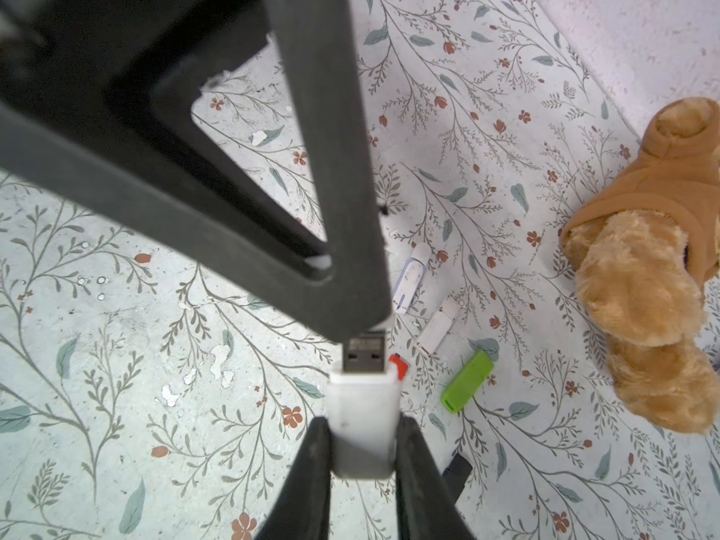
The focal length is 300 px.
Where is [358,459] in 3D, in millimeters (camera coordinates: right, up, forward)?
(0, -52, 90)

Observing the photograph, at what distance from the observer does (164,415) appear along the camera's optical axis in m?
0.22

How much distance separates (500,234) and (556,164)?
0.12m

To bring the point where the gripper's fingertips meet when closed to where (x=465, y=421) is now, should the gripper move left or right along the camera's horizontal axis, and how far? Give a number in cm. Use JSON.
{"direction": "right", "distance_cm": 9.1}

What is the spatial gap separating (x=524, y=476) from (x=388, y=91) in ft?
1.21

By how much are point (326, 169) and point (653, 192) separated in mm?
327

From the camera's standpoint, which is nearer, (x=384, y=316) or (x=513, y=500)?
(x=384, y=316)

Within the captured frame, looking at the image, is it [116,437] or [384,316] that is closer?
[384,316]

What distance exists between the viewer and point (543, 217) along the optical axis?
1.080 feet

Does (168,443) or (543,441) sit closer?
(168,443)

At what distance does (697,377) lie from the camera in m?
0.22

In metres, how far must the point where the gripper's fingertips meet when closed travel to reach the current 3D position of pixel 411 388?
0.18

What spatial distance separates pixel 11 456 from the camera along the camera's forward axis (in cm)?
19.9

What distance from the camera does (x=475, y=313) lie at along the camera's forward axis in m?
0.29

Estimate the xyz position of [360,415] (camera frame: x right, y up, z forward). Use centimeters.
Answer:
(0.0, -3.9, 8.7)

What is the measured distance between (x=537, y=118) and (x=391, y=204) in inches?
8.79

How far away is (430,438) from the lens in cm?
25.7

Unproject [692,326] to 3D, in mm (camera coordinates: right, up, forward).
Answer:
(211, -33, 189)

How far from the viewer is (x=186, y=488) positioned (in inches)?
8.47

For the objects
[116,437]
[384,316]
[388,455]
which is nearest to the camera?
[384,316]

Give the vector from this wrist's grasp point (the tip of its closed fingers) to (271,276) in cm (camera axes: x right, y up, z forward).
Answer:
(-1.8, 4.8, -4.2)

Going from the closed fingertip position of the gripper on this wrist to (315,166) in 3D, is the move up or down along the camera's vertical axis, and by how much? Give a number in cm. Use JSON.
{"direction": "up", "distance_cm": 6.4}

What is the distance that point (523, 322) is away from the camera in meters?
0.30

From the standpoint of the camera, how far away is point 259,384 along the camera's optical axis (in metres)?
0.24

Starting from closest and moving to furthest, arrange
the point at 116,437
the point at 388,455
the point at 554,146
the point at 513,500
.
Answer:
1. the point at 388,455
2. the point at 116,437
3. the point at 513,500
4. the point at 554,146

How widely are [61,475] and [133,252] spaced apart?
0.474 feet

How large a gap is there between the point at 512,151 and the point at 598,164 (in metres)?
0.12
